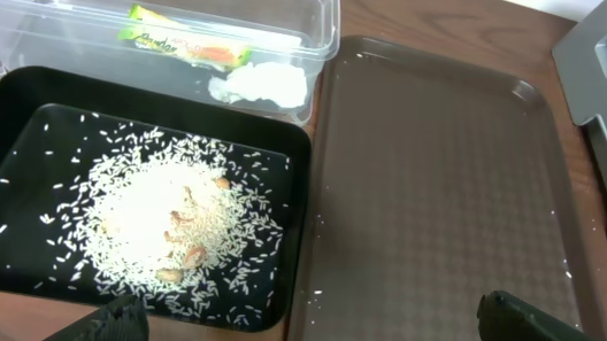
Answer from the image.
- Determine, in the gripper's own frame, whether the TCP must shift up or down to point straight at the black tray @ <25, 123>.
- down
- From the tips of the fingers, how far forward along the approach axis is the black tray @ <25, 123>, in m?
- 0.256 meters
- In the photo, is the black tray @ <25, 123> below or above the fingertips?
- above
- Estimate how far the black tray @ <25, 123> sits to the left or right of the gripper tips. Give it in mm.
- left 261 millimeters
